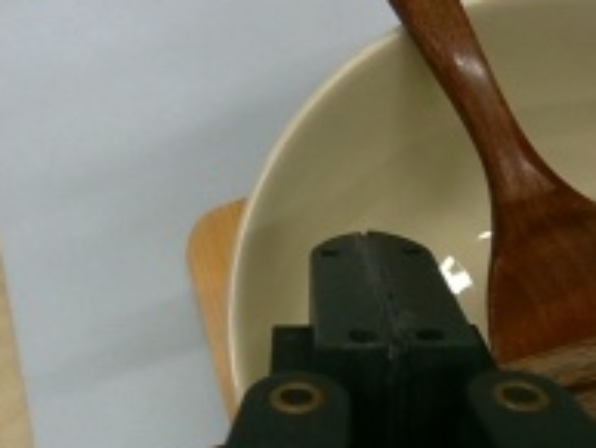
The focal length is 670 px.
Could you estimate how far the spot at [424, 437] is from the camera? In cm, please. A rough figure will do. Digits only.
8
I'm checking: the spot at [220, 183] further than 10 centimeters from the camera? Return a boolean.
True
Give me the depth of the spot at [563, 251]. In cm, please. A rough figure will do. Digits only.
13
depth of the spot at [171, 307]
In cm, please. A rough figure will do. Digits only.
20
What distance is the spot at [60, 38] from the camera at? In cm, please. A rough figure will do. Digits only.
23
What is the distance between the spot at [304, 251] and the spot at [171, 307], measured point to point? In cm, please. A rough figure will do. Digits only.
7
How far from the camera would you say the spot at [304, 251] is? In cm, please. A rough figure will do. Digits only.
14
